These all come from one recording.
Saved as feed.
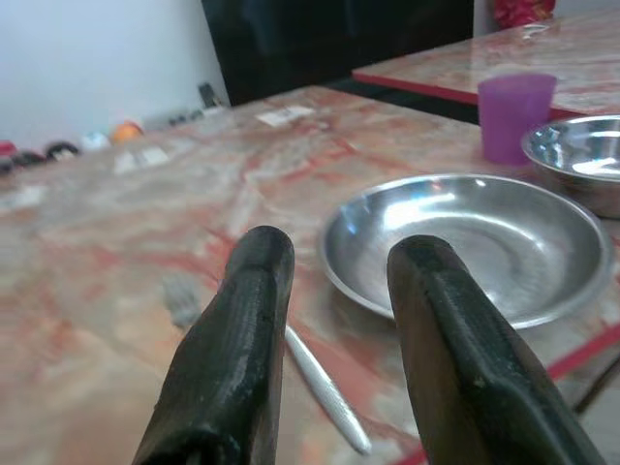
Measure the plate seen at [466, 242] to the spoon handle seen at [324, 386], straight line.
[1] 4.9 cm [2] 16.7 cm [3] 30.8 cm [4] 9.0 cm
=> 2
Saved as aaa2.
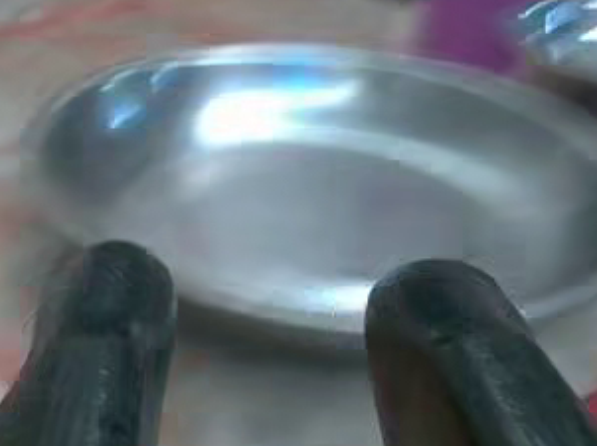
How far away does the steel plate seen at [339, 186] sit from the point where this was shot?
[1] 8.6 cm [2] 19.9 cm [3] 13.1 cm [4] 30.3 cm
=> 4
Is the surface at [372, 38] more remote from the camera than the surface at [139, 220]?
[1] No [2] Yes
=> 2
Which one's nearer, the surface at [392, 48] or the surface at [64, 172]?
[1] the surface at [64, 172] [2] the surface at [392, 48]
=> 1
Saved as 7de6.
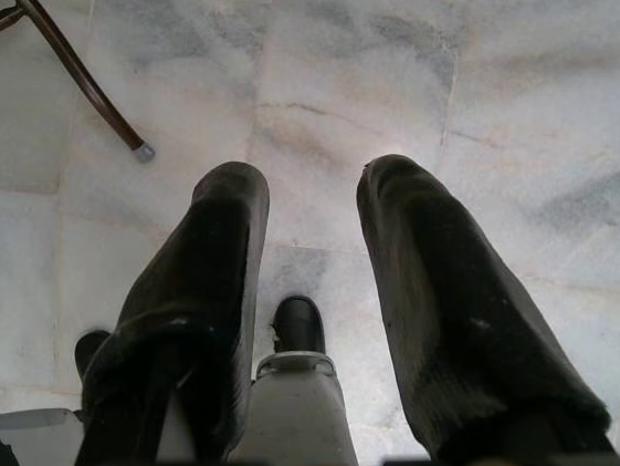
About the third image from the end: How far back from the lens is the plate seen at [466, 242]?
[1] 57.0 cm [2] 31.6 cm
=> 2
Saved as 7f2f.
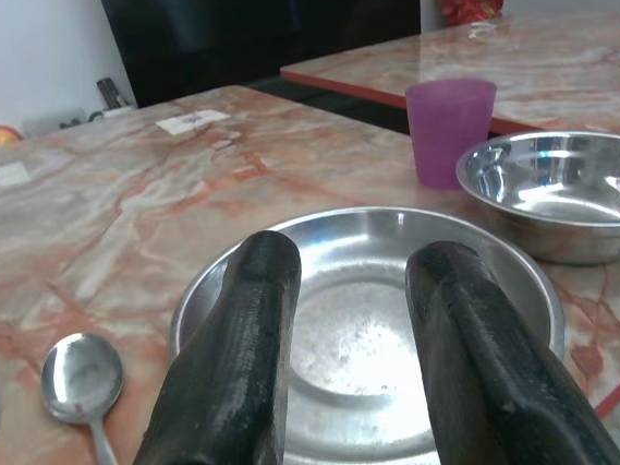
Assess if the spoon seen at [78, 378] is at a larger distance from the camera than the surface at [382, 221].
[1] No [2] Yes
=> 1
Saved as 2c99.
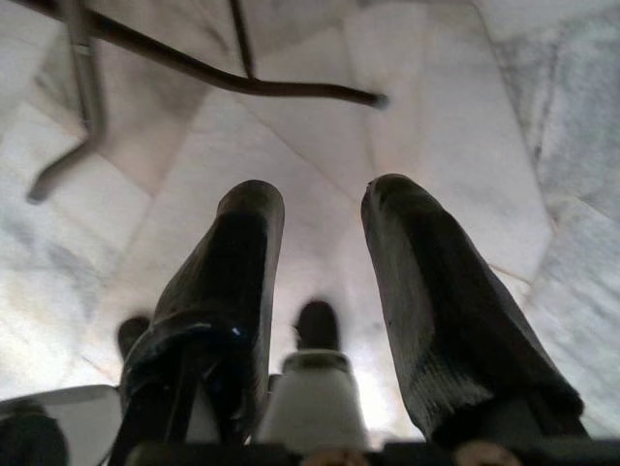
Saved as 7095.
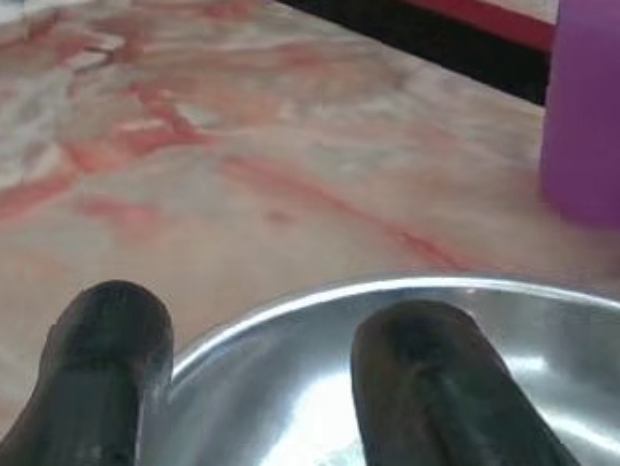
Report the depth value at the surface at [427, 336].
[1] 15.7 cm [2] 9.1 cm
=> 2
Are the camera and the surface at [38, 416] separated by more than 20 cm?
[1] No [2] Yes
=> 1
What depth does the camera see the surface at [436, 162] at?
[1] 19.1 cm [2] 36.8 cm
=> 2
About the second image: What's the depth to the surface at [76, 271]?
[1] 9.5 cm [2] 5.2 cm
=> 1
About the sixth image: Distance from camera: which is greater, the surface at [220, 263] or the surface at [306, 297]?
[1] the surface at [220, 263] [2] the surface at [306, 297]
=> 1
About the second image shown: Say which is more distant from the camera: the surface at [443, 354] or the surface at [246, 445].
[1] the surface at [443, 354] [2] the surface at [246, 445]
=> 2
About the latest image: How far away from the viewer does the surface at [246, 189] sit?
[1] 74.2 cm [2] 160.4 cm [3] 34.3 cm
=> 3
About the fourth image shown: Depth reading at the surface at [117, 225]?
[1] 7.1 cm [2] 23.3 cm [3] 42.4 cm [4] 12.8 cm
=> 3
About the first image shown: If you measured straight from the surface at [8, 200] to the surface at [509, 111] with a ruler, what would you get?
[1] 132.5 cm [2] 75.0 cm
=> 2
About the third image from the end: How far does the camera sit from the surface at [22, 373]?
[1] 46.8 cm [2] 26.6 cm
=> 2
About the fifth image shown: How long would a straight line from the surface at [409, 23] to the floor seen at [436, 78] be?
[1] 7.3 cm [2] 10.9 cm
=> 2
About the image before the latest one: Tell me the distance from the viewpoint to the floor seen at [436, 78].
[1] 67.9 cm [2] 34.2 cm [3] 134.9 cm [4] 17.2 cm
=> 1
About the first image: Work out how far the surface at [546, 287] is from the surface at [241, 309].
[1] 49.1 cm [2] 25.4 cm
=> 2
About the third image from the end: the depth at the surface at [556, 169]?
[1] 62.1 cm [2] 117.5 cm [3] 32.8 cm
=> 3
